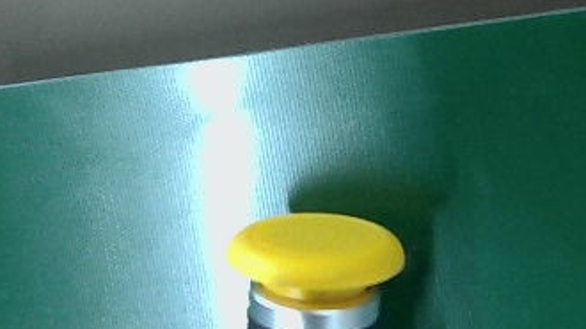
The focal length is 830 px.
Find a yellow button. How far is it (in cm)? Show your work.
Position in the image: (311, 258)
Opposite edges: (229, 260), (403, 260)
Size in the image = 403 − 229 = 174 px
Real size ≈ 3.9 cm
Distance from the camera = focal length × real size ÷ size in the image = 830 × 3.9 ÷ 174 = 18.6 cm
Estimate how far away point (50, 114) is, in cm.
21.5
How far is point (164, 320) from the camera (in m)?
0.213
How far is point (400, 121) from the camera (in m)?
0.192
